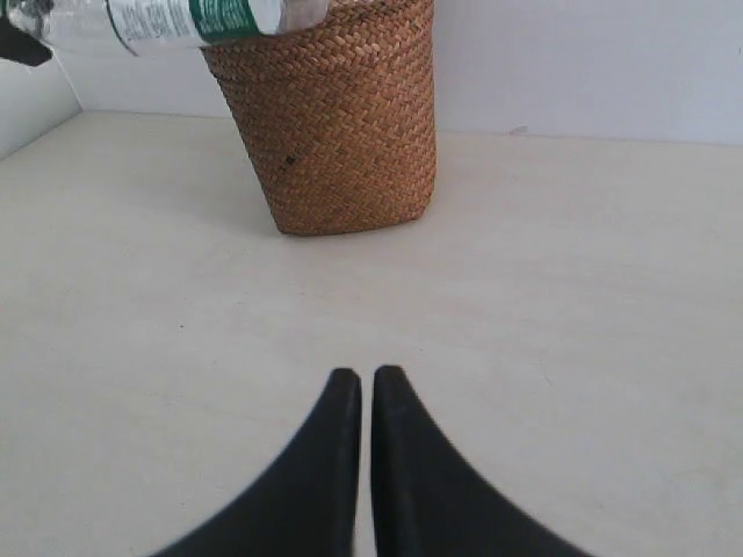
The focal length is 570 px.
According to the wrist camera, the wicker basket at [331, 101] sits relative to the claw's center line at 0.024 m up.
Relative to my fingers, the wicker basket is on my left.
